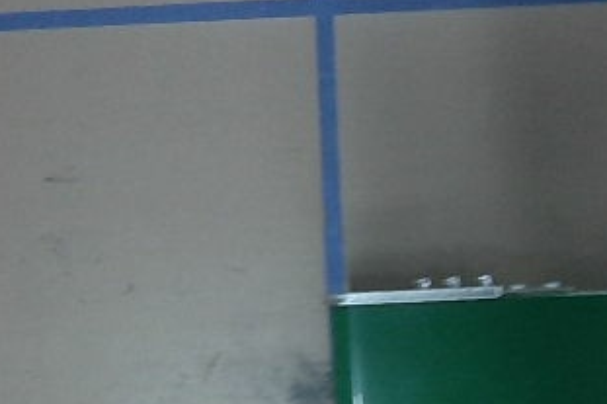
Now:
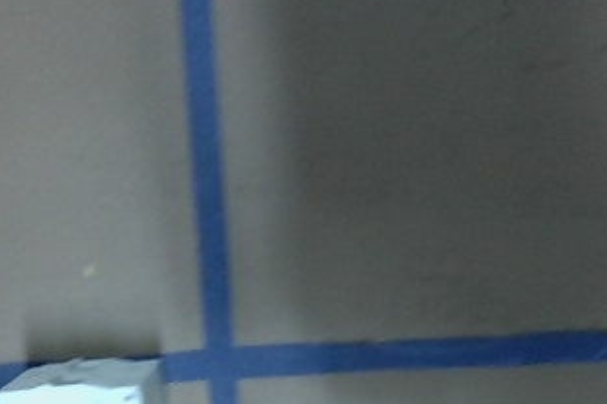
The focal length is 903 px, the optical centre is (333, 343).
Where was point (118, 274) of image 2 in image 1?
out of view
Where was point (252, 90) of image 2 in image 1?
out of view
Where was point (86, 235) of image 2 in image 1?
out of view
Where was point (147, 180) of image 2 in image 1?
out of view
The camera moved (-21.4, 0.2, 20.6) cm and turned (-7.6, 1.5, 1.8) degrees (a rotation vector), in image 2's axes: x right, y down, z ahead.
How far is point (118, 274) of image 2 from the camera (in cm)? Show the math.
In image 1: out of view, so can't triangulate
Estimated depth ≈ 29.8 cm
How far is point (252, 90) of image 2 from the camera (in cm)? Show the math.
In image 1: out of view, so can't triangulate
Estimated depth ≈ 28.7 cm
